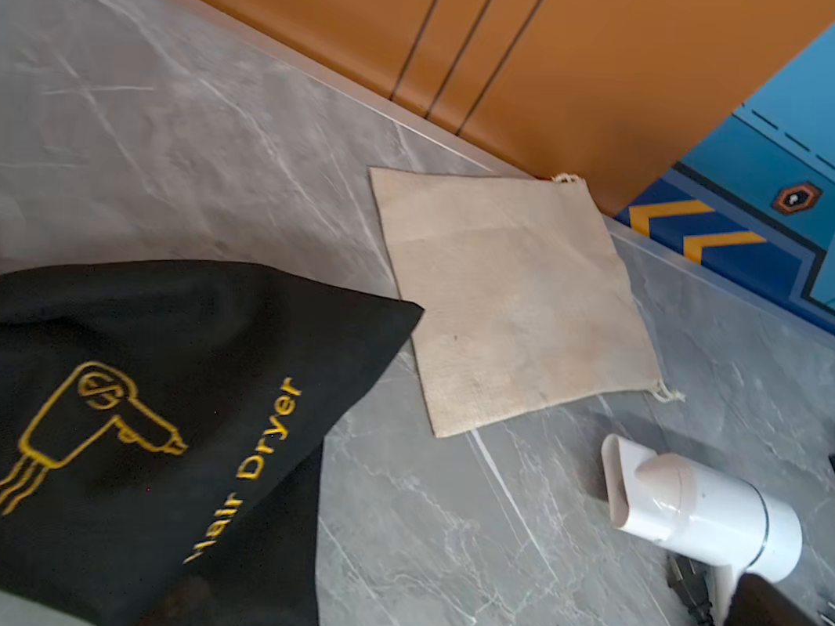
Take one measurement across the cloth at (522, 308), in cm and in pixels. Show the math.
Real span ~ 20.4 cm
Opposite edges: (492, 178), (546, 407)
Span in pixels = sqrt((546 - 492)**2 + (407 - 178)**2) = 235 px
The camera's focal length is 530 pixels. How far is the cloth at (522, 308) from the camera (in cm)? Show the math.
Distance from the camera = focal length * real span / span in pixels = 530 * 20.4 / 235 = 46.0 cm
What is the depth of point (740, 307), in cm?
62.1
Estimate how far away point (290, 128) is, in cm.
42.0
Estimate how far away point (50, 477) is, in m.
0.213
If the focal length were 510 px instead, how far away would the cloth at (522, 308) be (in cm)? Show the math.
Distance from the camera = focal length * real span / span in pixels = 510 * 20.4 / 235 = 44.3 cm
